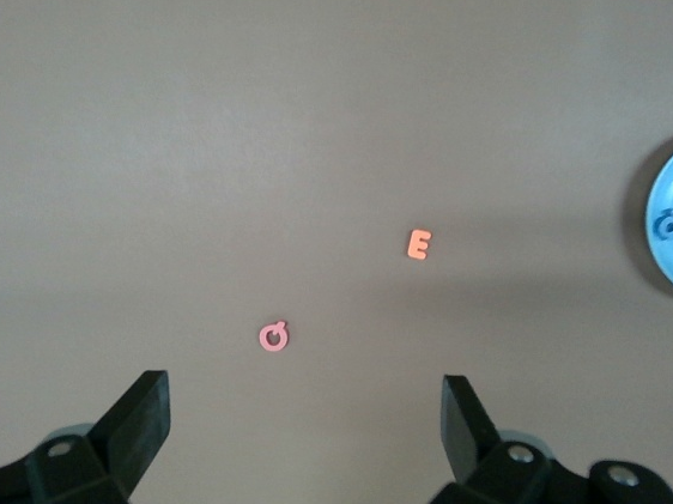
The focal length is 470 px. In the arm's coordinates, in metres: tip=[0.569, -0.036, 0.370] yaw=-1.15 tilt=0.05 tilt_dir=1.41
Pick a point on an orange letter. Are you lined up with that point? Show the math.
Orange letter: at (418, 246)
Spot straight below the gripper: (342, 256)
Gap right in the picture ≈ 0.086 m
Gap up in the picture ≈ 0.012 m
Picture right, in the arm's axes = (cos(yaw), sin(yaw)) = (cos(-1.15), sin(-1.15)) = (0.408, -0.913)
Picture up, in the arm's axes = (-sin(yaw), cos(yaw)) = (0.913, 0.408)
Move = gap right × picture right + gap up × picture up = 0.086 × (0.408, -0.913) + 0.012 × (0.913, 0.408) = (0.046, -0.074) m
Target = tip + move = (0.569, -0.036) + (0.046, -0.074) = (0.615, -0.110) m
Length of the move = √(0.046² + (-0.074)²) = 0.087 m
Lined up (within 0.02 m)? 0.087 ≥ 0.02, so no
